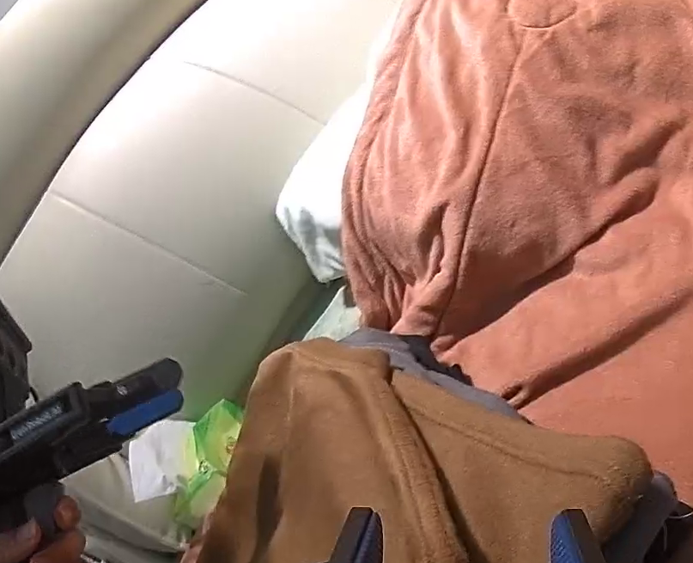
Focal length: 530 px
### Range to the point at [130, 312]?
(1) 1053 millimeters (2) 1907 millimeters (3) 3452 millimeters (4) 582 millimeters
4

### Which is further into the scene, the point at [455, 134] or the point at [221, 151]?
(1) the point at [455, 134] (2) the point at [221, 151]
2

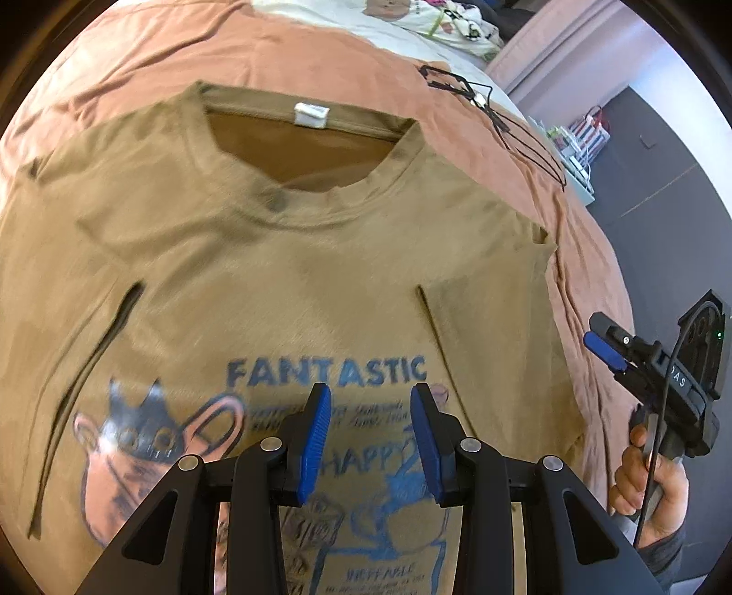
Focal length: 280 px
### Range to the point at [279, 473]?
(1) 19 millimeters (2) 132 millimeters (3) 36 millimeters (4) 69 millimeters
4

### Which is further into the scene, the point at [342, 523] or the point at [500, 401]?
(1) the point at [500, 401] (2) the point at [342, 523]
1

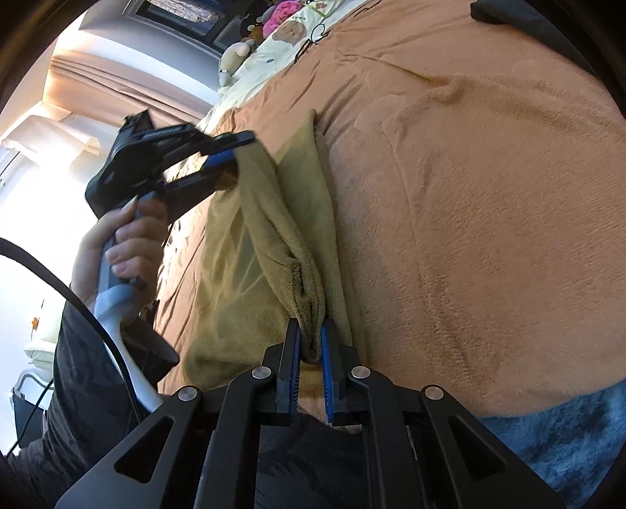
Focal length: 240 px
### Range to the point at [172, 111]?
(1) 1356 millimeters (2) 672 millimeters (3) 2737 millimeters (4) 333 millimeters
1

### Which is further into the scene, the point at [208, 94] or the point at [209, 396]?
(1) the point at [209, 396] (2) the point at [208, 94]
2

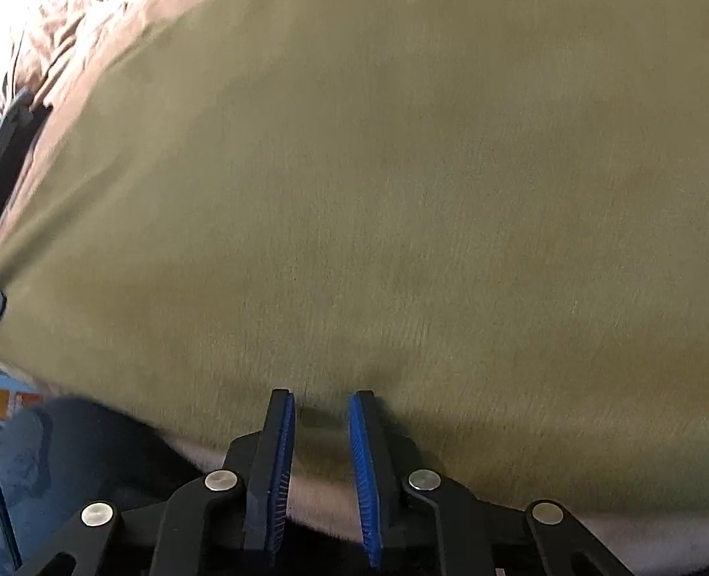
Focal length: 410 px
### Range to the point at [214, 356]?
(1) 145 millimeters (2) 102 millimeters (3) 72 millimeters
1

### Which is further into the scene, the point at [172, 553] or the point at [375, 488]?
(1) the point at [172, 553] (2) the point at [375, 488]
2

